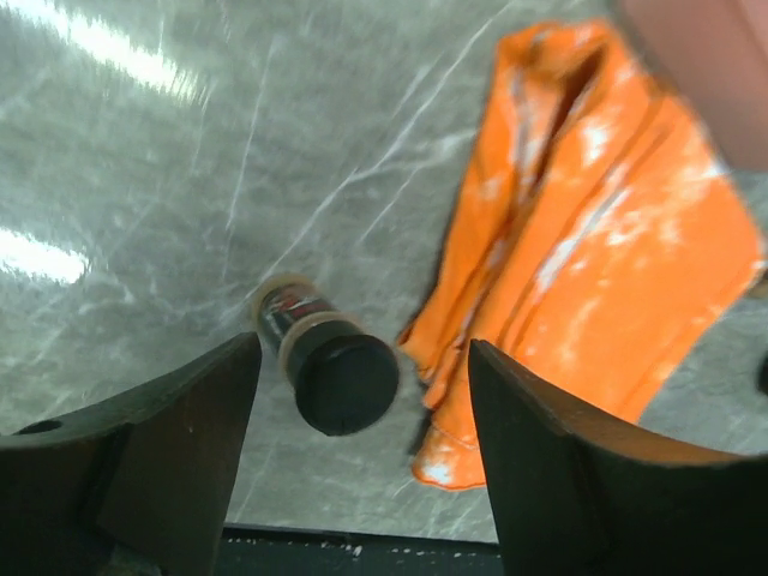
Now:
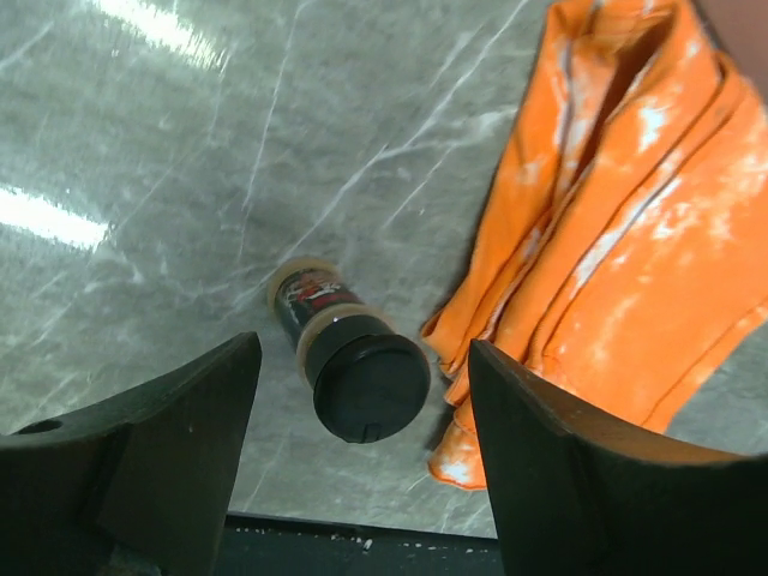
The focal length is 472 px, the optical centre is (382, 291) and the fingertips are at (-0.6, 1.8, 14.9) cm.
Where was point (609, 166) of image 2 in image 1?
[560, 180]
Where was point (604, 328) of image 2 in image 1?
[569, 330]
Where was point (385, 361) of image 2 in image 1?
[357, 358]
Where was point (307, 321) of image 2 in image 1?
[288, 328]
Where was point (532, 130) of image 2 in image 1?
[489, 150]
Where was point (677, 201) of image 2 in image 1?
[627, 209]
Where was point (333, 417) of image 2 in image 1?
[313, 412]
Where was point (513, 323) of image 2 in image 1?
[482, 328]
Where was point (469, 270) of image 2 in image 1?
[439, 281]
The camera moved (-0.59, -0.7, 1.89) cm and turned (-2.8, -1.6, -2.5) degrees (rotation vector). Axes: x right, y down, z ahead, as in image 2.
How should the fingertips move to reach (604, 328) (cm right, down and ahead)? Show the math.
In image 1: (569, 330)
Lens distortion: small
Corrected for the turn = (569, 330) rotated by (2.8, 1.6, 2.5) degrees = (582, 316)
Parallax in x = 582 - 604 = -22 px
Pixels from centre = 582 - 382 = 200 px
Depth = (focal length · move right - pixels from centre · move ahead) / parallax = (472 · (-0.59) - 200 · 1.89) / (-22) = (-278.48 - 378) / (-22) = -656.48 / (-22) = 29.8 cm
Right of the camera = (x - centre x) · depth / focal length = (604 - 382) · 29.8 / 472 = 14.0 cm
Down from the camera = (y - centre y) · depth / focal length = (328 - 291) · 29.8 / 472 = 2.3 cm
From the fingertips = (right, down, depth) - fingertips = (14.0, 2.3, 29.8) - (-0.6, 1.8, 14.9) = (14.6, 0.5, 14.9) cm
Would closing now pinch that exact spot? no
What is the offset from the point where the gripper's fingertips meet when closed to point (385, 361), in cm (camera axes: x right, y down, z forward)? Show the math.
In image 1: (357, 358)
Lens distortion: small
Corrected for the turn = (357, 358) rotated by (2.8, 1.6, 2.5) degrees = (368, 334)
Parallax in y = 334 - 361 = -27 px
Pixels from centre = 334 - 291 = 43 px
Depth = (focal length · move down - pixels from centre · move ahead) / parallax = (472 · (-0.7) - 43 · 1.89) / (-27) = (-330.4 - 81.27) / (-27) = -411.67 / (-27) = 15.2 cm
Right of the camera = (x - centre x) · depth / focal length = (385 - 382) · 15.2 / 472 = 0.1 cm
Down from the camera = (y - centre y) · depth / focal length = (361 - 291) · 15.2 / 472 = 2.3 cm
From the fingertips = (right, down, depth) - fingertips = (0.1, 2.3, 15.2) - (-0.6, 1.8, 14.9) = (0.7, 0.5, 0.3) cm
Would closing now pinch that exact spot? yes
